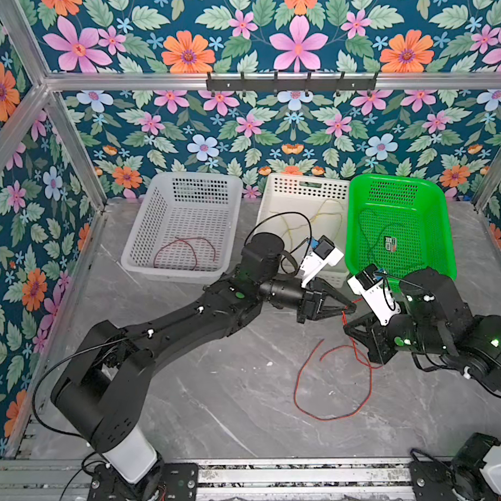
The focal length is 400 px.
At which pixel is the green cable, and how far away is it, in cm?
(370, 245), 110.5 cm
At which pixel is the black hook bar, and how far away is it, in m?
(242, 85), 0.934 m
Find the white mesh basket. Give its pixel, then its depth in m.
(187, 224), 1.156 m
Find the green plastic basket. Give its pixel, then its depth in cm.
(401, 225), 115.8 cm
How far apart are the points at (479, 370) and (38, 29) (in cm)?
105.0
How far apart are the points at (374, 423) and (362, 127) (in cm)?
72.2
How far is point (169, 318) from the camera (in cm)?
54.7
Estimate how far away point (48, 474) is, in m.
0.781
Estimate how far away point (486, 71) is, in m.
0.942
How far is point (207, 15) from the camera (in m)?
0.839
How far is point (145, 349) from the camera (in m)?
0.480
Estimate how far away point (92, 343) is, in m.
0.472
